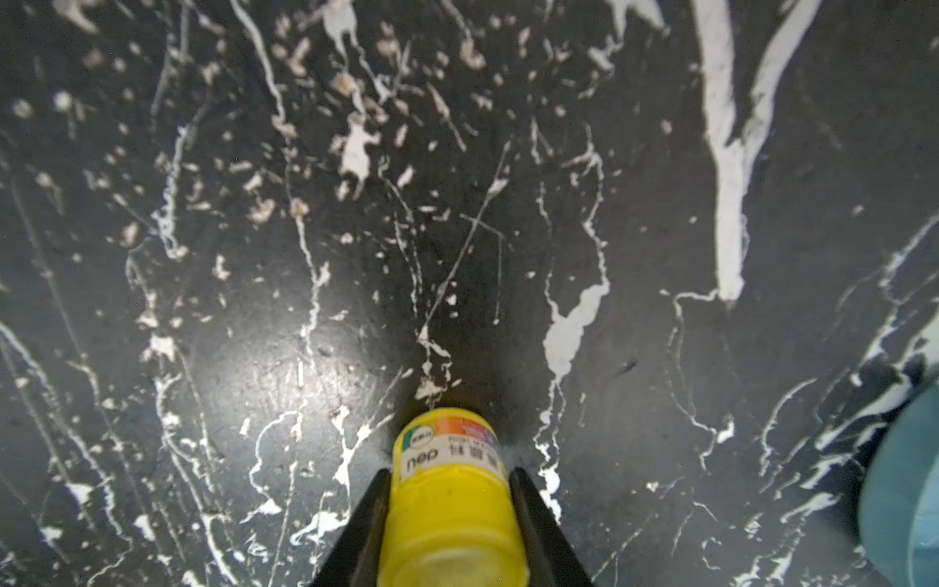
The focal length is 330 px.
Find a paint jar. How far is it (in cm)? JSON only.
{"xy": [451, 543], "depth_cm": 6.5}
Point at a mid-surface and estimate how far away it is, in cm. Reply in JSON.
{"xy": [588, 221], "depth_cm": 8.3}
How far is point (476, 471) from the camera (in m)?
0.077
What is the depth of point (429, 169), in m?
0.075
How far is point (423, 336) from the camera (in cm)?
9.0
